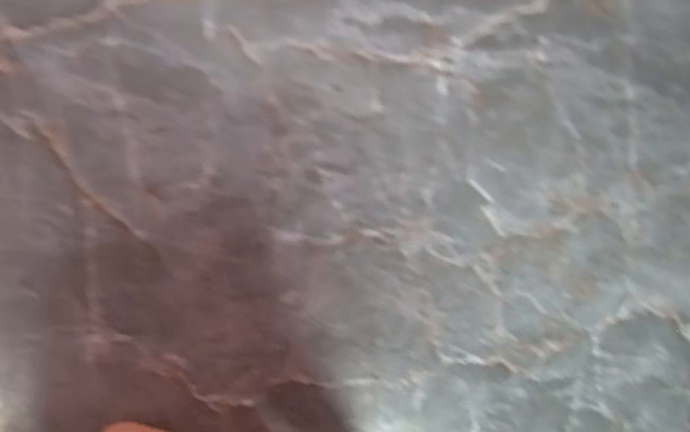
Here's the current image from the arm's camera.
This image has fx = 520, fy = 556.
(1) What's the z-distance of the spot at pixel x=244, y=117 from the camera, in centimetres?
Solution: 9.3 cm.
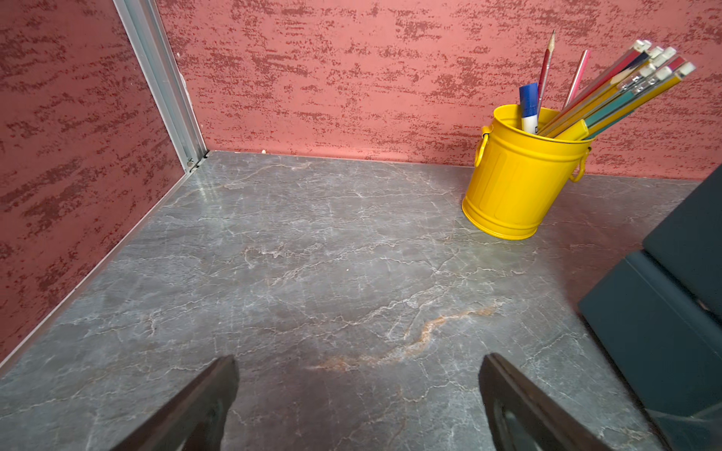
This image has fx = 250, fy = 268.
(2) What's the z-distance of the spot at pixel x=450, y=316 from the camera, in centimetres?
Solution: 22.6 cm.
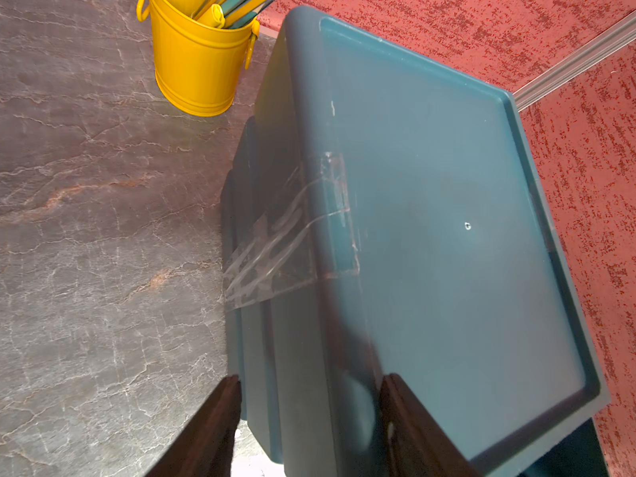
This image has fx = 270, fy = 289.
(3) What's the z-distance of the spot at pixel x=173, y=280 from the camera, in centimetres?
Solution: 27.0 cm.
